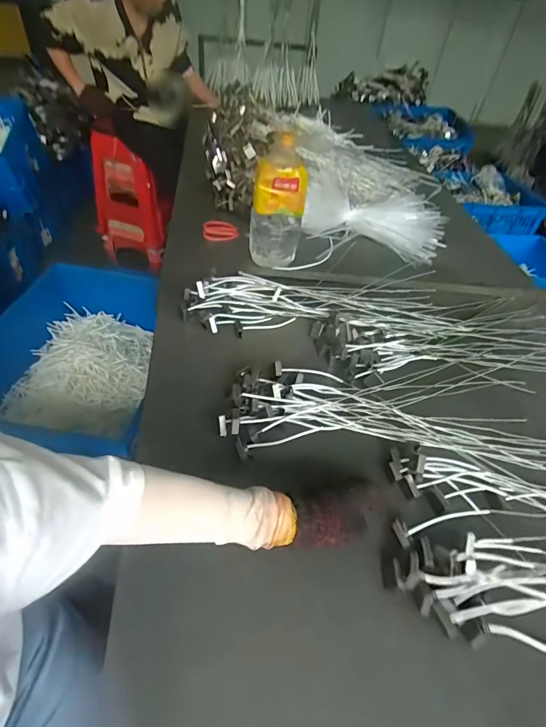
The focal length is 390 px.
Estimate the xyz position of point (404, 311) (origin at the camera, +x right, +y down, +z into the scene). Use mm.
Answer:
(304, -120, 894)

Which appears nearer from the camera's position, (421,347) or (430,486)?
(430,486)

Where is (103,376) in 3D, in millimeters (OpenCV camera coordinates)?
(-446, 33, 1023)

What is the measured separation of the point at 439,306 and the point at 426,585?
2.142ft

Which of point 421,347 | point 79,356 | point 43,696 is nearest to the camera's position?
point 43,696

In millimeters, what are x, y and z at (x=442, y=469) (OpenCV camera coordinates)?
(260, 163, 595)

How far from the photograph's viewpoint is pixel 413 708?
1.391 ft

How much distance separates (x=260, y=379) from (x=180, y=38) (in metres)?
2.045

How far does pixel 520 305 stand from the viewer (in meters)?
0.996

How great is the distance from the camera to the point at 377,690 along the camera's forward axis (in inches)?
17.35

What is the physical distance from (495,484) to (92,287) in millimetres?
1062

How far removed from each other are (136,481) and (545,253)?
212.4cm

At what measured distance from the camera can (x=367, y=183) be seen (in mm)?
1424

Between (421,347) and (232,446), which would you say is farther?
(421,347)

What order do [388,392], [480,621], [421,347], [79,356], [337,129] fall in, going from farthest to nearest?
[337,129] → [79,356] → [421,347] → [388,392] → [480,621]

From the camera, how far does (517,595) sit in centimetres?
47.3

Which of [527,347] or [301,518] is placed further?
[527,347]

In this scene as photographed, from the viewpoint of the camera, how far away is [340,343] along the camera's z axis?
73.6 cm

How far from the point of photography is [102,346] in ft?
3.519

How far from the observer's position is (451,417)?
68.8cm

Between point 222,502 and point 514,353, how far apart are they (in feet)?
2.455

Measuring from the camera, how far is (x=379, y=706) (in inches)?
16.99

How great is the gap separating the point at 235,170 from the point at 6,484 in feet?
3.840
